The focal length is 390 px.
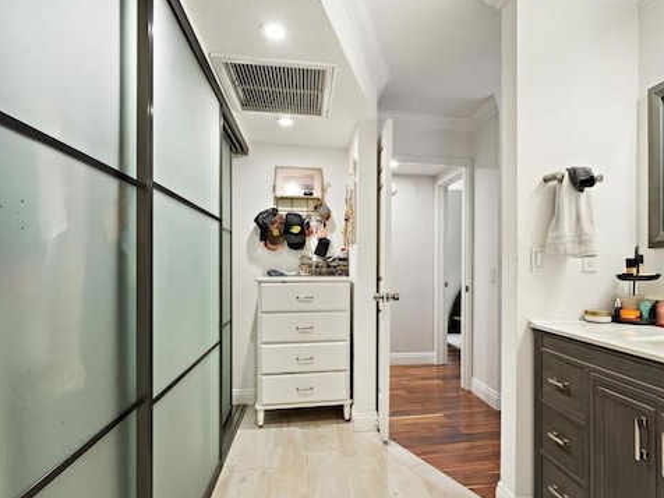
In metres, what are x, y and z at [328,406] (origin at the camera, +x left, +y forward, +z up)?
(0.01, 3.13, -1.26)

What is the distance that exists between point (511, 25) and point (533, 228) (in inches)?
37.7

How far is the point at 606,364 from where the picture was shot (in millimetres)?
1237

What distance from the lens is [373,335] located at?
9.24 ft

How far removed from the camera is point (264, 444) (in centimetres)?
259

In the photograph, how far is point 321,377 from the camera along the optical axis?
2863mm

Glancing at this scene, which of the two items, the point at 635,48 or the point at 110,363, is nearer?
the point at 110,363

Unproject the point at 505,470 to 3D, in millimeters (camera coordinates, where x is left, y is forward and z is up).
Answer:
(-819, 1735, -1045)

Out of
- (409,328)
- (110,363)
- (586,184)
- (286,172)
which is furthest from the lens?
(409,328)

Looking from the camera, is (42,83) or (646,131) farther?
(646,131)

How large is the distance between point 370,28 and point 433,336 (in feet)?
11.2

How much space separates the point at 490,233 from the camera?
10.4 ft

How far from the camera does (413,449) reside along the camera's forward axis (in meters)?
2.40

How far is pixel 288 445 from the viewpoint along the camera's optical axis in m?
2.56

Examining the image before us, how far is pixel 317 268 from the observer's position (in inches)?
131

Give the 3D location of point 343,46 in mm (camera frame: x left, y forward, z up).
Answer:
(-67, 1908, 962)

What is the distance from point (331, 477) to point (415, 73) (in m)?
2.63

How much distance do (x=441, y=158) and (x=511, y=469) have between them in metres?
2.56

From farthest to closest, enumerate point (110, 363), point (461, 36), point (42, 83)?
1. point (461, 36)
2. point (110, 363)
3. point (42, 83)

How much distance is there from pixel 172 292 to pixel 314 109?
1603mm

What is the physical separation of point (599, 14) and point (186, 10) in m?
1.85

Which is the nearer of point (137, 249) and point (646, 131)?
point (137, 249)

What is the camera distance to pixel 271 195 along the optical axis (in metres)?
3.44
